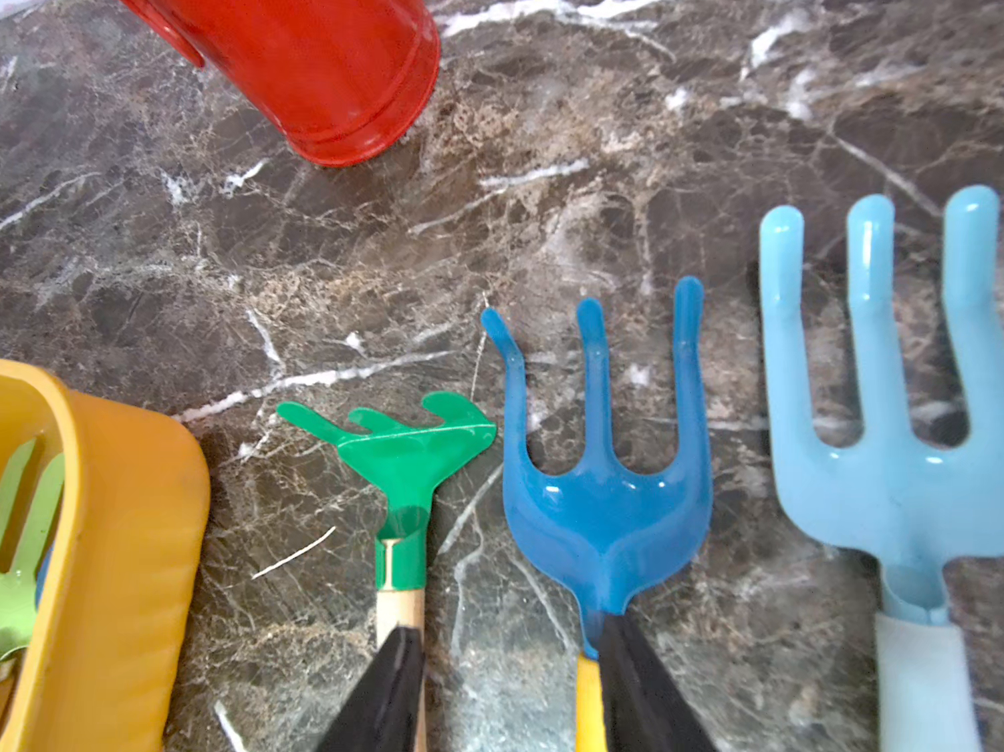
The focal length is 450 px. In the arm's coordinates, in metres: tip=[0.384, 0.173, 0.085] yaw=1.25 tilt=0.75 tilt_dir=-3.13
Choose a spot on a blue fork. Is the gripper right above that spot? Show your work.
Blue fork: at (607, 525)
Going straight down, the gripper lands at: (570, 597)
Offset right in the picture ≈ 0.015 m
Offset up in the picture ≈ 0.025 m
Picture right, in the arm's axes = (cos(yaw), sin(yaw)) = (cos(1.25), sin(1.25)) = (0.315, 0.949)
Picture up, in the arm's axes = (-sin(yaw), cos(yaw)) = (-0.949, 0.315)
Move = offset right × picture right + offset up × picture up = 0.015 × (0.315, 0.949) + 0.025 × (-0.949, 0.315) = (-0.019, 0.022) m
Goal = tip + move = (0.384, 0.173) + (-0.019, 0.022) = (0.365, 0.195) m
Length of the move = √((-0.019)² + 0.022²) = 0.029 m
Lined up (within 0.02 m)? 0.029 ≥ 0.02, so no
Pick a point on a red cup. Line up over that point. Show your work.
Red cup: at (331, 60)
Going straight down, the gripper lands at: (570, 597)
Offset right in the picture ≈ -0.081 m
Offset up in the picture ≈ 0.191 m
Picture right, in the arm's axes = (cos(yaw), sin(yaw)) = (cos(1.25), sin(1.25)) = (0.315, 0.949)
Picture up, in the arm's axes = (-sin(yaw), cos(yaw)) = (-0.949, 0.315)
Move = offset right × picture right + offset up × picture up = -0.081 × (0.315, 0.949) + 0.191 × (-0.949, 0.315) = (-0.207, -0.017) m
Goal = tip + move = (0.384, 0.173) + (-0.207, -0.017) = (0.177, 0.156) m
Length of the move = √((-0.207)² + (-0.017)²) = 0.208 m
Lined up already (within 0.02 m)? 0.208 ≥ 0.02, so no
